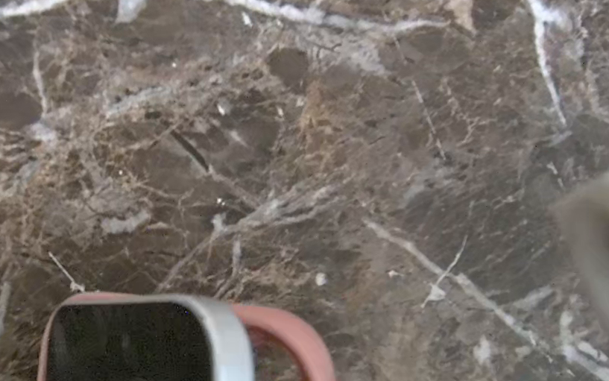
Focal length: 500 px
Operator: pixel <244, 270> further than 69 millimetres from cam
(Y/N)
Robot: Y.
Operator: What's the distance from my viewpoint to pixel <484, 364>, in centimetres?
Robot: Looks like 20.1 centimetres.
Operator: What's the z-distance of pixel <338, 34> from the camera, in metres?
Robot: It's roughly 0.204 metres from the lens.
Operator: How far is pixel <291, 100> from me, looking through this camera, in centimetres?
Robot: Looks like 18.7 centimetres.
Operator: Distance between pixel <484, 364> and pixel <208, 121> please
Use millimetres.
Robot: Best guess: 128 millimetres.
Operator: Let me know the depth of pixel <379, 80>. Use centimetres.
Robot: It's 20.9 centimetres away.
